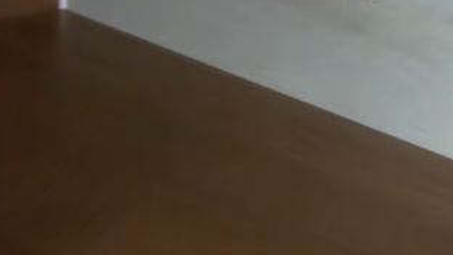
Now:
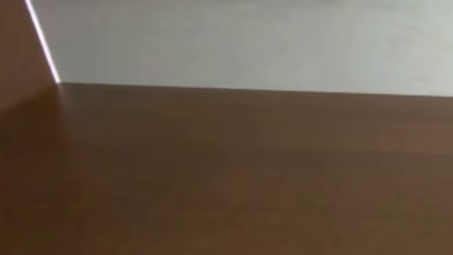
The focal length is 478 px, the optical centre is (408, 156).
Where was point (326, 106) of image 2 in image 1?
[319, 123]
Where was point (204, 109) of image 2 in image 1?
[201, 86]
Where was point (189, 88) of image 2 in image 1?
[192, 60]
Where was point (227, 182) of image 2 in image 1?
[206, 169]
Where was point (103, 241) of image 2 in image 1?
[65, 189]
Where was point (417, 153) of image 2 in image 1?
[393, 199]
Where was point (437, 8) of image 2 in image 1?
out of view
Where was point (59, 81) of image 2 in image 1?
[63, 7]
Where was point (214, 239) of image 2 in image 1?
[178, 224]
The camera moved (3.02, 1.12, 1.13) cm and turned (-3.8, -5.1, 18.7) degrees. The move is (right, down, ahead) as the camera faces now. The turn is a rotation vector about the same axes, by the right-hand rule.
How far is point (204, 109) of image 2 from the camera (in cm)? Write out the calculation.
In image 1: (201, 86)
Lens distortion: small
Corrected for the turn = (201, 86) rotated by (3.8, 5.1, -18.7) degrees = (232, 119)
Parallax in x = 232 − 204 = 28 px
Pixels from centre = 232 − 408 = -176 px
Depth = (focal length × move right − pixels from centre × move ahead) ÷ parallax = (478 × 3.02 − (-176) × 1.13) ÷ 28 = (1443.56 − (-198.88)) ÷ 28 = 1642.44 ÷ 28 = 58.7 cm
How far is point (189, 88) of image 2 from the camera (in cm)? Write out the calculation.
In image 1: (192, 60)
Lens distortion: small
Corrected for the turn = (192, 60) rotated by (3.8, 5.1, -18.7) degrees = (215, 97)
Parallax in x = 215 − 189 = 26 px
Pixels from centre = 215 − 408 = -193 px
Depth = (focal length × move right − pixels from centre × move ahead) ÷ parallax = (478 × 3.02 − (-193) × 1.13) ÷ 26 = (1443.56 − (-218.09)) ÷ 26 = 1661.65 ÷ 26 = 63.9 cm
